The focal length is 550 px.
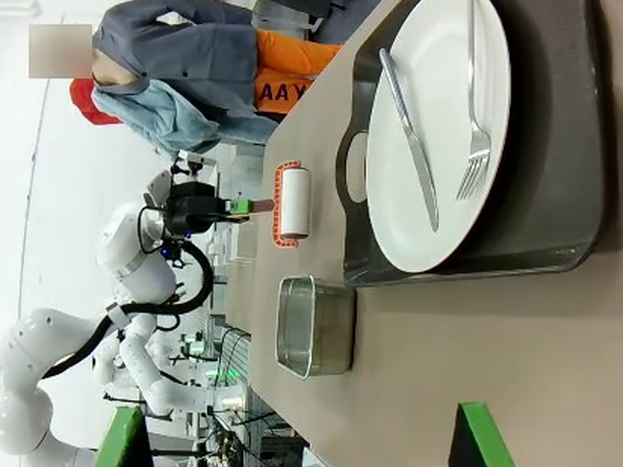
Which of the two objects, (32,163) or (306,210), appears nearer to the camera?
(306,210)

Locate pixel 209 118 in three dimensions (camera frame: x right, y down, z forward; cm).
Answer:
(-41.0, -46.6, 216.6)

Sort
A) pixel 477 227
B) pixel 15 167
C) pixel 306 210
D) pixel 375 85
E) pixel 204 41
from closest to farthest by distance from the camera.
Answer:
pixel 477 227 < pixel 375 85 < pixel 306 210 < pixel 204 41 < pixel 15 167

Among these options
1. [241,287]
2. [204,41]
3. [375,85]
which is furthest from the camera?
[241,287]

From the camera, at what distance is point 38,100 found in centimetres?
418.2

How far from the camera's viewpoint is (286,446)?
2.165 m

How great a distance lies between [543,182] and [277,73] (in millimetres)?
1848

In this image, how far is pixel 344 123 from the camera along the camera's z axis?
763mm

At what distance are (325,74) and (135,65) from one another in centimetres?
126.8

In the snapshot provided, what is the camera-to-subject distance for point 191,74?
6.479 feet

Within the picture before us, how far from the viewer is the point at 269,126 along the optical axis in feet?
7.523

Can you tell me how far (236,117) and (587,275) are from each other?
206.3cm

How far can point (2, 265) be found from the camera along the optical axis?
401.0 cm

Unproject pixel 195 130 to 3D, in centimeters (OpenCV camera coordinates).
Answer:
(-45.8, -41.2, 213.5)

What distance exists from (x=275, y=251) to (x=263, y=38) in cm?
124.4

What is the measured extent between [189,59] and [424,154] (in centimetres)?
166.0

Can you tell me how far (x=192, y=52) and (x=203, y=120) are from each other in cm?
28.8

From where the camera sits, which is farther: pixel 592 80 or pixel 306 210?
pixel 306 210

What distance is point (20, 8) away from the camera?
159.25 inches

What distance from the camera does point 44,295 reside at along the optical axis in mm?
4125

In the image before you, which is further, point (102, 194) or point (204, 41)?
point (102, 194)

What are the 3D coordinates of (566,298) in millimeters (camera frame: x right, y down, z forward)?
(158, 38, 314)

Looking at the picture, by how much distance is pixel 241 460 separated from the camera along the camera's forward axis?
212.9 centimetres
